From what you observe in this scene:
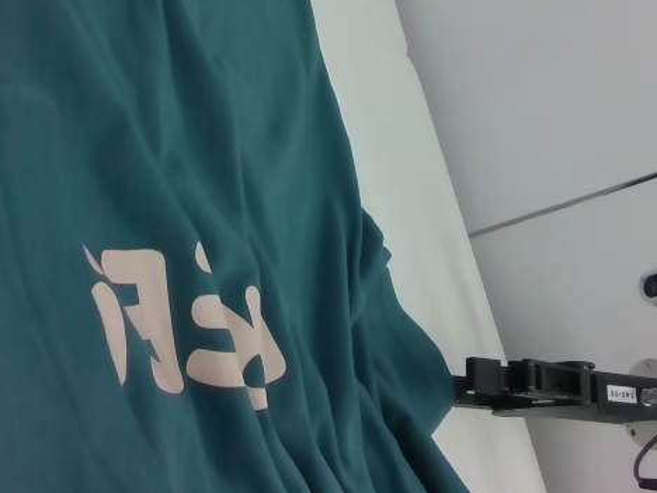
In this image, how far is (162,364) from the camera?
29.2 cm

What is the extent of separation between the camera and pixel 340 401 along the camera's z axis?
399 millimetres

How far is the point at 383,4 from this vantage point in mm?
857

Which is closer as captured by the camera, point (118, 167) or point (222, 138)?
point (118, 167)

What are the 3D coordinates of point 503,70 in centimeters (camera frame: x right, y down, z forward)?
(18.0, -18.1, 88.9)

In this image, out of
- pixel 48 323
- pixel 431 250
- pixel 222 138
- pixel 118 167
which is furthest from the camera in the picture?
pixel 431 250

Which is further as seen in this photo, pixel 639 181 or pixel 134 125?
pixel 639 181

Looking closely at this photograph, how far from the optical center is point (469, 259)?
84.6 cm

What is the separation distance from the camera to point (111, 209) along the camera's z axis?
0.966 feet

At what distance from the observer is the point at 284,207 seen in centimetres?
43.3

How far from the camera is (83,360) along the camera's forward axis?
0.254 m

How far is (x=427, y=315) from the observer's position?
25.09 inches

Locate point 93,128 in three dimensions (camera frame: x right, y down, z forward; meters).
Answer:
(-0.081, -0.041, 0.291)

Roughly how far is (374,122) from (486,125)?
0.256 m

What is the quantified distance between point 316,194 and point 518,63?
1.573 feet

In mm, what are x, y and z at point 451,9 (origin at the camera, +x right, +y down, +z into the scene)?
(131, -253, 915)

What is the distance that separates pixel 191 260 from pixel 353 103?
0.347 m

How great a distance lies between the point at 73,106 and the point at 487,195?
0.654 metres

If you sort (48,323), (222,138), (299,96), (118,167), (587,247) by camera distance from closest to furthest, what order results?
(48,323) < (118,167) < (222,138) < (299,96) < (587,247)

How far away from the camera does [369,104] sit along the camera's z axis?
67.7 cm

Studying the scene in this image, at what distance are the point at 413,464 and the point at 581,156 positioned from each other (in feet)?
1.594

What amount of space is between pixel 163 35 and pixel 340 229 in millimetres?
157

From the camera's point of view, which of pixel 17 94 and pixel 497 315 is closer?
pixel 17 94
